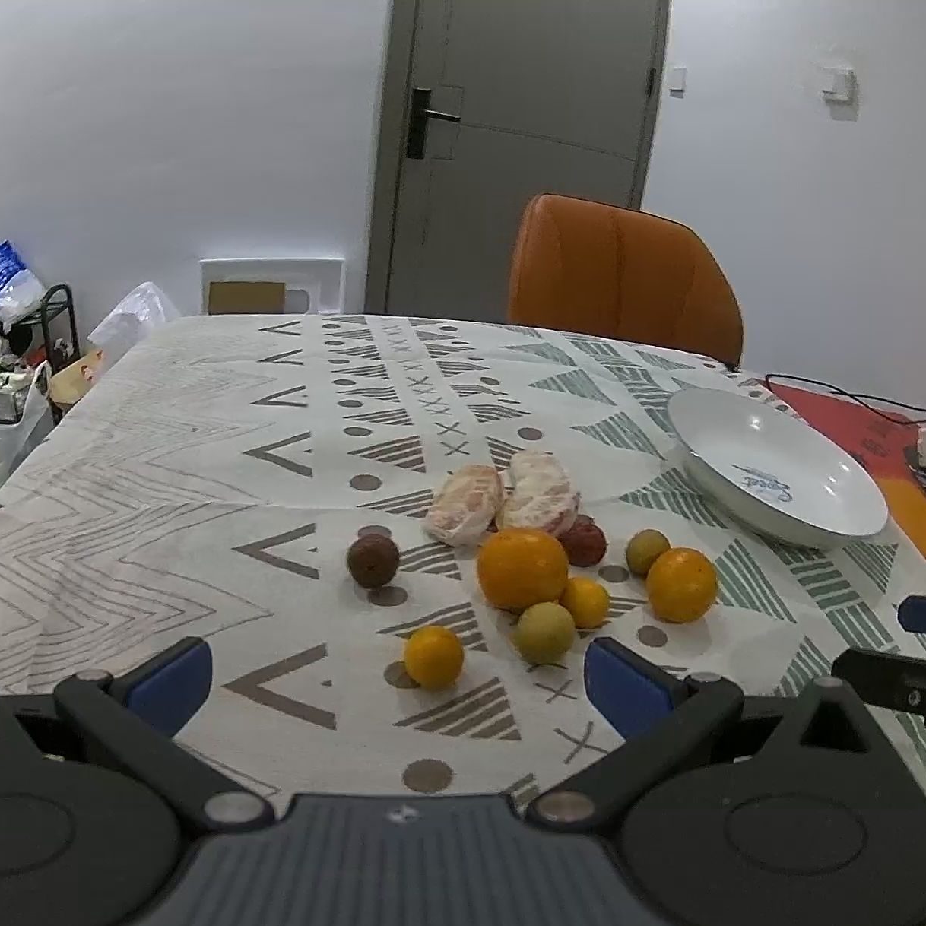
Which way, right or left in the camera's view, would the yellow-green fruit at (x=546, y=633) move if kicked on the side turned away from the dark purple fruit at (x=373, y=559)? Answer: left
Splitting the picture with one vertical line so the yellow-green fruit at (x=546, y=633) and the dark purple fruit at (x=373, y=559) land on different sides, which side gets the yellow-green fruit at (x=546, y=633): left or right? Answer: right
